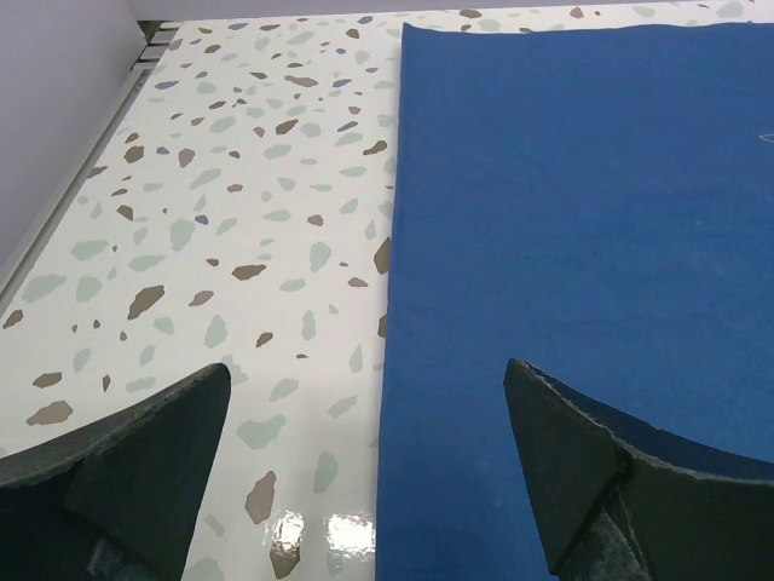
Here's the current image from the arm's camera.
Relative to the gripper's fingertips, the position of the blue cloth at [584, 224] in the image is higher.
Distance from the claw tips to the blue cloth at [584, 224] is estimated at 180 millimeters.
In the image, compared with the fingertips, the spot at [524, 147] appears higher.
